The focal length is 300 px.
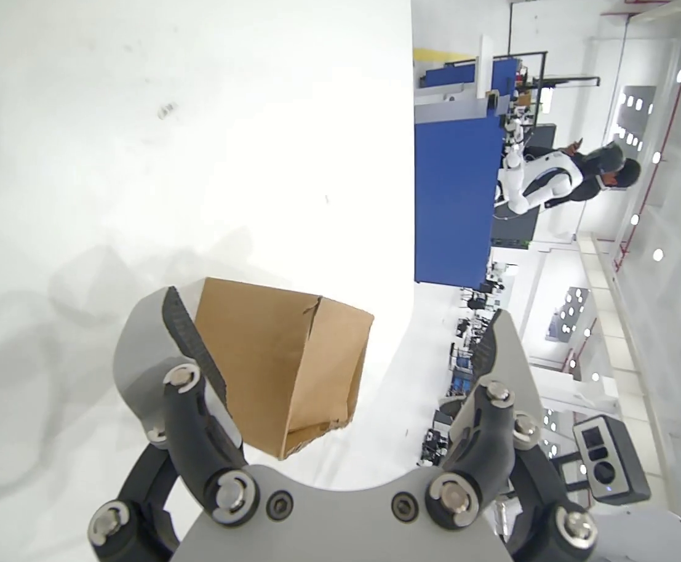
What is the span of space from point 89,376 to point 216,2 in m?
0.203

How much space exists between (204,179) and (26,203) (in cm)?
8.2

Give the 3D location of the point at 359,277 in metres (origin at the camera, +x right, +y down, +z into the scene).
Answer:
(0.025, -0.004, 0.382)

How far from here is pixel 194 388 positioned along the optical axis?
7.3cm

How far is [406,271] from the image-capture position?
0.562 metres

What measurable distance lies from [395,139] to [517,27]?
7.402 metres

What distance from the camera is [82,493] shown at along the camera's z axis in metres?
0.123

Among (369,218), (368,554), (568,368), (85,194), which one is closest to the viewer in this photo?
(368,554)

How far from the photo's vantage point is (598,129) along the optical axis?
17.662 feet

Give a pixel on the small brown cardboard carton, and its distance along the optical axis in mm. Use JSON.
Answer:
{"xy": [291, 363], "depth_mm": 141}

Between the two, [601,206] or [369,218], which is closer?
[369,218]

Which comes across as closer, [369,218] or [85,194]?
[85,194]

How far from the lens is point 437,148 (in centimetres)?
94.9

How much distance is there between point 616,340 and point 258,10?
714.9 centimetres

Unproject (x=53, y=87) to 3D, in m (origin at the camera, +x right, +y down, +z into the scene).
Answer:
(-0.108, -0.073, 0.105)

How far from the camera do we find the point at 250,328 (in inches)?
5.87

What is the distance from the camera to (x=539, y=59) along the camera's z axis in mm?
3195

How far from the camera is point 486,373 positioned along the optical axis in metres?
0.092
